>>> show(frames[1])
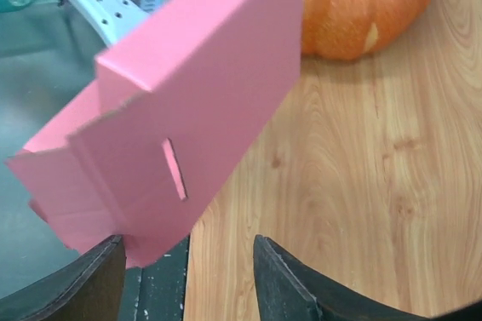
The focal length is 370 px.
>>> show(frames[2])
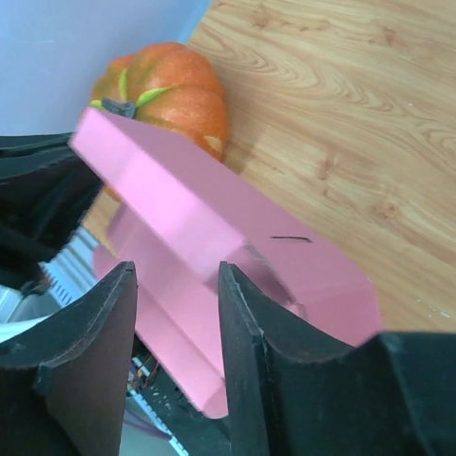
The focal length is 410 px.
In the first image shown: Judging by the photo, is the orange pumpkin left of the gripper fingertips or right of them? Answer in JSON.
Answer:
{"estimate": "right"}
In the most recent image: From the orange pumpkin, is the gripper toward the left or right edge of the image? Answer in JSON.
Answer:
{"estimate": "right"}
